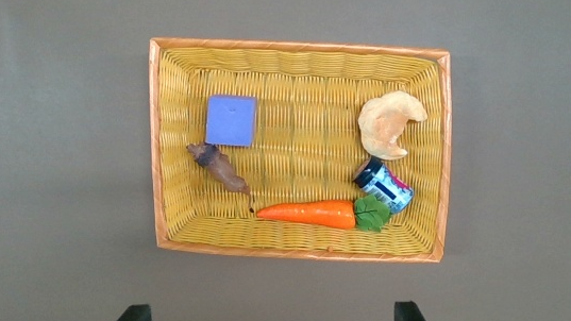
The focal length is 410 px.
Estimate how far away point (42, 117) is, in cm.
60.8
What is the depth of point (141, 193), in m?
0.616
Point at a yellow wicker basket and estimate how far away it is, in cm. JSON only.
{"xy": [313, 88], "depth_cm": 59.3}
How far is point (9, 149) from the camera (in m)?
0.614
